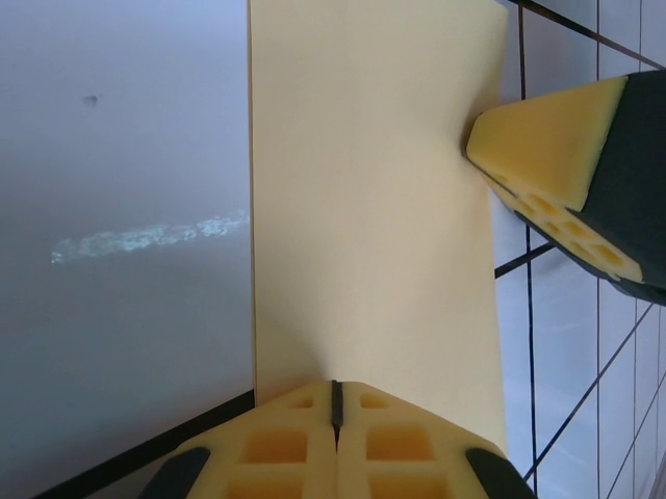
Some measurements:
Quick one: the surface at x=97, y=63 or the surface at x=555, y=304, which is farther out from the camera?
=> The surface at x=555, y=304
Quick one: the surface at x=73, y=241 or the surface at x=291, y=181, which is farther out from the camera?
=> The surface at x=291, y=181
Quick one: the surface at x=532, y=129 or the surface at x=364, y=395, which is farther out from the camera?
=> The surface at x=532, y=129
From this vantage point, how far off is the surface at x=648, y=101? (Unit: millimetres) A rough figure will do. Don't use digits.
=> Ninety-nine millimetres
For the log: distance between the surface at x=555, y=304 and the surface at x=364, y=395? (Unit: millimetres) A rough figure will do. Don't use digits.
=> One hundred fifty-three millimetres
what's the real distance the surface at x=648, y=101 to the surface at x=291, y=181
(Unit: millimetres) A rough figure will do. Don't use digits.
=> Eighty-nine millimetres
